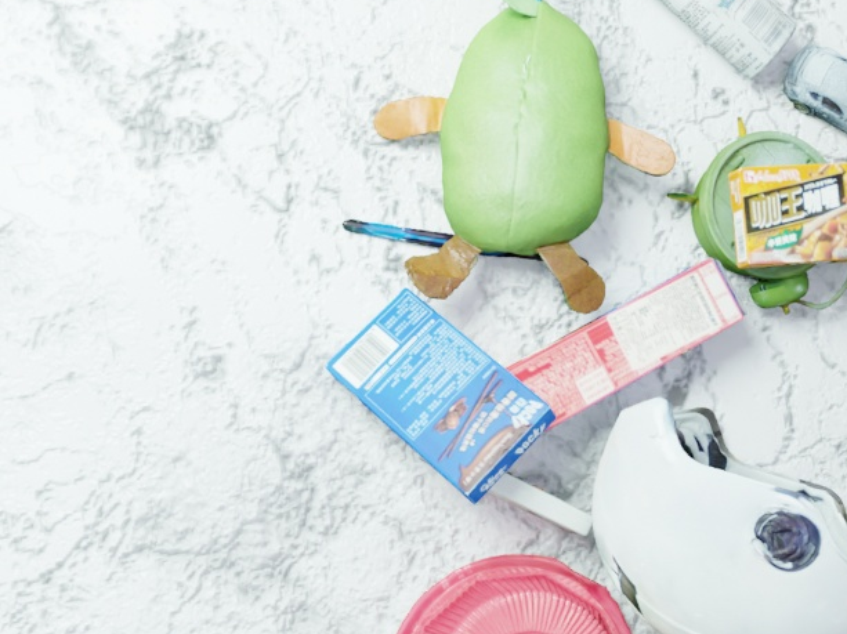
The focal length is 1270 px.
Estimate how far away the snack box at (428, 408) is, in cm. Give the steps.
Opposite edges: (366, 325), (517, 459)
Actual size parallel to the image plane: about 14.3 cm
Size in pixels = sqrt((517 - 366)^2 + (459 - 325)^2) = 202 px
Distance = focal length * actual size / size in pixels = 1270 * 14.3 / 202 = 89.9 cm
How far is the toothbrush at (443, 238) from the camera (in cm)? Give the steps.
Opposite edges: (342, 226), (538, 255)
Actual size parallel to the image plane: about 15.1 cm
Size in pixels = sqrt((538 - 342)^2 + (255 - 226)^2) = 198 px
Distance = focal length * actual size / size in pixels = 1270 * 15.1 / 198 = 96.9 cm
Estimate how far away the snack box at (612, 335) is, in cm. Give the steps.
Opposite edges: (535, 393), (730, 288)
Actual size parallel to the image plane: about 16.9 cm
Size in pixels = sqrt((730 - 535)^2 + (393 - 288)^2) = 221 px
Distance = focal length * actual size / size in pixels = 1270 * 16.9 / 221 = 97.1 cm
